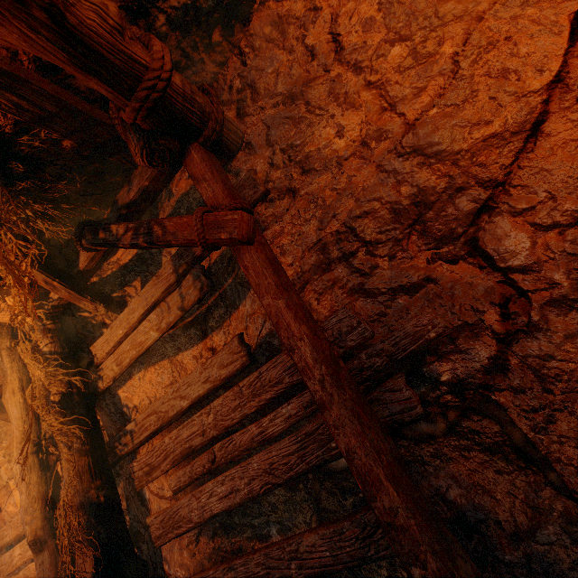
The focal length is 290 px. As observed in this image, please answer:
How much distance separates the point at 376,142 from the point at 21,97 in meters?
2.35

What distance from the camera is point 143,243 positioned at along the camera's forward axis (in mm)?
2154

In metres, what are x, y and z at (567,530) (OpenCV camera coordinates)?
(1.34, 1.17, 1.39)

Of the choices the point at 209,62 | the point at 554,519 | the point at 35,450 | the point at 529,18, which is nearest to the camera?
the point at 554,519

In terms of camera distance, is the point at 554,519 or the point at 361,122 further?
the point at 361,122

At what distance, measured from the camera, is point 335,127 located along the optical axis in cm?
222

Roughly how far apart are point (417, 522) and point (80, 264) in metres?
3.35

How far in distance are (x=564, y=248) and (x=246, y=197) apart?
196cm

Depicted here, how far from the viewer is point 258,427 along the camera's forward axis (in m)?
2.06

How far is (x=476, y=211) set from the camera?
169cm

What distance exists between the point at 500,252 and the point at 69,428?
3578 millimetres

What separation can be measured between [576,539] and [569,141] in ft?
6.36

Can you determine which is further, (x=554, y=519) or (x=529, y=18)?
(x=529, y=18)

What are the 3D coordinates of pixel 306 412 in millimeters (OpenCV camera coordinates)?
(115, 806, 1890)

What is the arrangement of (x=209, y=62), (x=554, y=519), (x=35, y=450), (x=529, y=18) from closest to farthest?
1. (x=554, y=519)
2. (x=529, y=18)
3. (x=209, y=62)
4. (x=35, y=450)

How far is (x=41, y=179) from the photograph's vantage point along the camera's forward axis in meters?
2.62

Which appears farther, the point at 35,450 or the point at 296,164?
the point at 35,450

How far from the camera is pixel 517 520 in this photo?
4.97 ft

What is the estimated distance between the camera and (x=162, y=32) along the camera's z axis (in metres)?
2.23

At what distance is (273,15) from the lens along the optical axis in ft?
8.05

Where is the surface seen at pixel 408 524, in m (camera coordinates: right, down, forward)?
(0.55, 1.08, 1.32)

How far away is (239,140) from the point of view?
2.40m

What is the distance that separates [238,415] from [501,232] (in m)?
2.08
